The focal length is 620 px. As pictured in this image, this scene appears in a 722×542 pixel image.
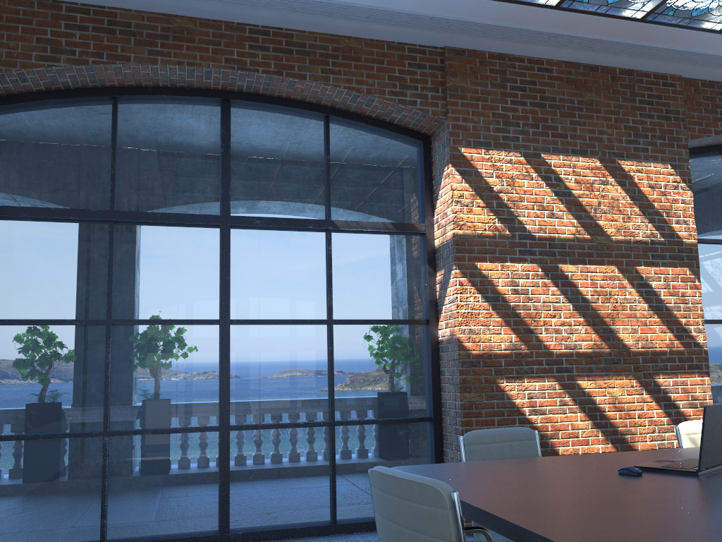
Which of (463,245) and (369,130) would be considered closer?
(463,245)

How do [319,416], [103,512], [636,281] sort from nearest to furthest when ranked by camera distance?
[103,512] < [319,416] < [636,281]

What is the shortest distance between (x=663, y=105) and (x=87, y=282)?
209 inches

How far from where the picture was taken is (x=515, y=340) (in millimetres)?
5125

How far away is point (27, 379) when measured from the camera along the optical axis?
458 cm

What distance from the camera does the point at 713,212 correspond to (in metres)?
6.44

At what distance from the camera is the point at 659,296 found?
555 cm

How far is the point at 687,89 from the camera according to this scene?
5978 mm

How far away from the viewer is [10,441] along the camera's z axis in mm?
4502

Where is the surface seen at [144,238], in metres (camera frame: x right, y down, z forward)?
(-1.71, -0.46, 4.93)

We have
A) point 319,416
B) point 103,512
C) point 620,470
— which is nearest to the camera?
point 620,470

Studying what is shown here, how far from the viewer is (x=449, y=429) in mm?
5135

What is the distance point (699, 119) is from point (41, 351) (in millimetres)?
6134

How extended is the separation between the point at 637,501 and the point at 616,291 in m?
3.71

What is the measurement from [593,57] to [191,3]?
3.46m

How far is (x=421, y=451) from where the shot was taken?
17.4ft

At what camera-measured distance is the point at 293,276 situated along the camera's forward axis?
17.1 ft

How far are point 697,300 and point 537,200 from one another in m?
1.78

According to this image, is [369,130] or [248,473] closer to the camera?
[248,473]

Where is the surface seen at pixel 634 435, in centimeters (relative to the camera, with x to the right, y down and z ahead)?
(232, 118, 530)

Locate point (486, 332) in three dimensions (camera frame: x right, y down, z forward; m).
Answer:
(1.02, 0.29, 5.07)

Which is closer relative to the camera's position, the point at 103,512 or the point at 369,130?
the point at 103,512

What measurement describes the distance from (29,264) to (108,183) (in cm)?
84
